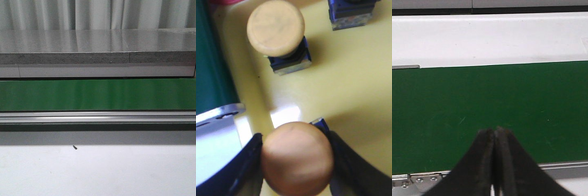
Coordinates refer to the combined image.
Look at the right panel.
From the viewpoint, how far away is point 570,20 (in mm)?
526

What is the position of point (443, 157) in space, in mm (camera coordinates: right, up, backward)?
(-53, -68, -300)

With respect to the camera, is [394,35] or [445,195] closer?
[445,195]

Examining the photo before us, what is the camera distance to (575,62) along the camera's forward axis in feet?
1.248

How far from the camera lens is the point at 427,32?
19.65 inches

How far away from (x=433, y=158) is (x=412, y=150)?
26 millimetres

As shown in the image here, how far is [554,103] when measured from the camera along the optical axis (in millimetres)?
342

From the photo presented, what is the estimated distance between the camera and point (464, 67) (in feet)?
1.217

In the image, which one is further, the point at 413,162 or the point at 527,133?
the point at 527,133

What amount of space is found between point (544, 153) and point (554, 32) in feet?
0.944

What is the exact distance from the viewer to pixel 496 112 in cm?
33.3

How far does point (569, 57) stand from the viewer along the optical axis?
0.473m

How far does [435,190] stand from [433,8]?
0.512 m

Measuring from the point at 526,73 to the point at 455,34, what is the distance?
0.648 feet

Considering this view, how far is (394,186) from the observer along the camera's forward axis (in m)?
0.293

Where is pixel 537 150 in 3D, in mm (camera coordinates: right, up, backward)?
(55, -62, -307)

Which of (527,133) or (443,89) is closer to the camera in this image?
(527,133)
